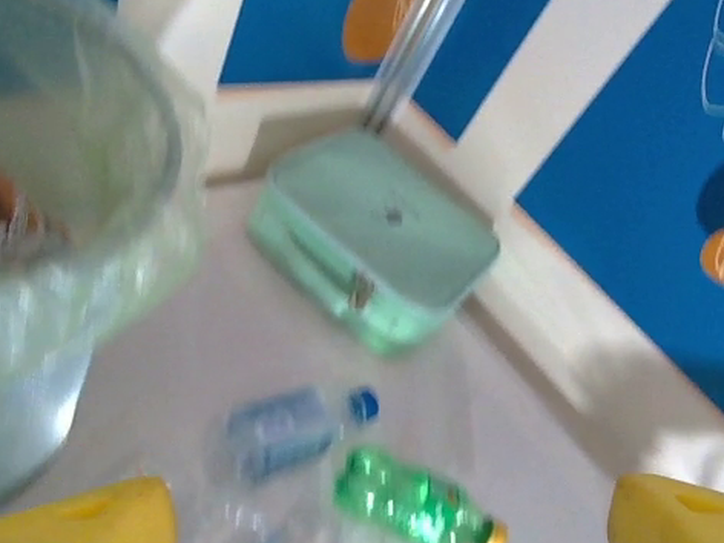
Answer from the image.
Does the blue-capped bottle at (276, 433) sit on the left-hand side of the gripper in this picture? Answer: Yep
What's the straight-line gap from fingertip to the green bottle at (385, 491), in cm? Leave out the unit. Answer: 44
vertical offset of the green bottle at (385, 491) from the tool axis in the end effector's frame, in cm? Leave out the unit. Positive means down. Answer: 31
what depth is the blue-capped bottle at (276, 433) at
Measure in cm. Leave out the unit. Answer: 49
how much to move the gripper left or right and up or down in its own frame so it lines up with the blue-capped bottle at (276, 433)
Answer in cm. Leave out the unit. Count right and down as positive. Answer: (-9, 25)
